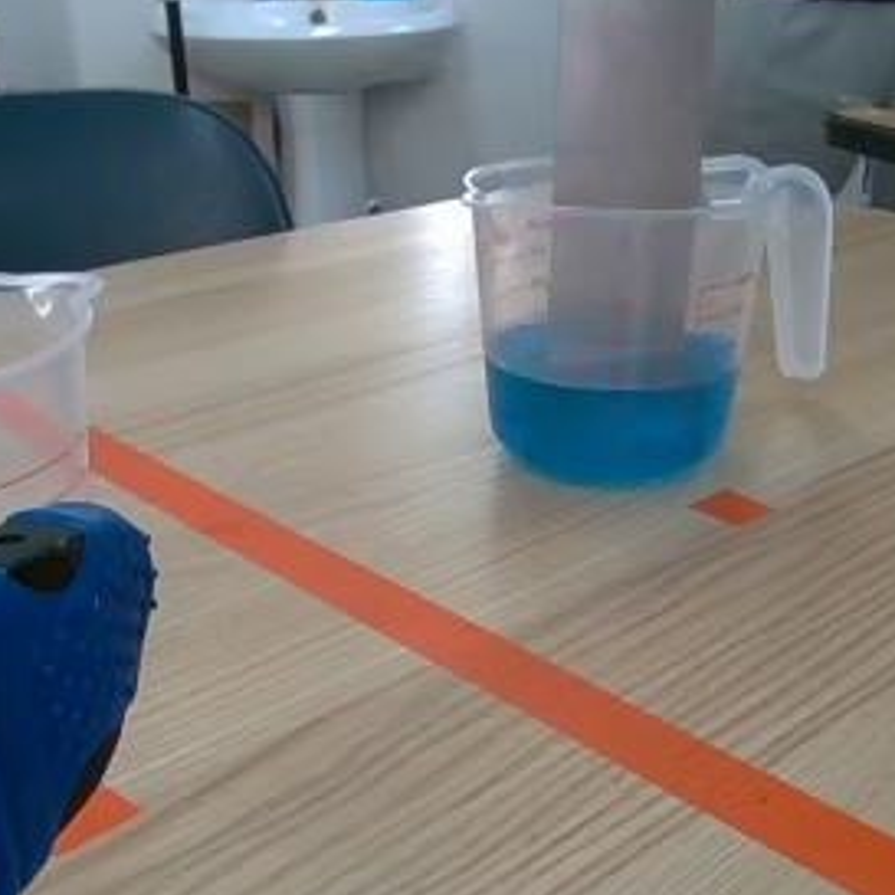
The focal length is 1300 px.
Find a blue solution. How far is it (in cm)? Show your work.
Position in the image: (644, 431)
Edges: (491, 398), (730, 414)
Apparent size = sqrt((730 - 491)^2 + (414 - 398)^2) = 240 px
Actual size ≈ 7.4 cm
Distance = focal length * actual size / apparent size = 1300 * 7.4 / 240 = 40.1 cm
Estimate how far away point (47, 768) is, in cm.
10.4
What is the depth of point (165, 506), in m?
0.384
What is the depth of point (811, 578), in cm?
34.4
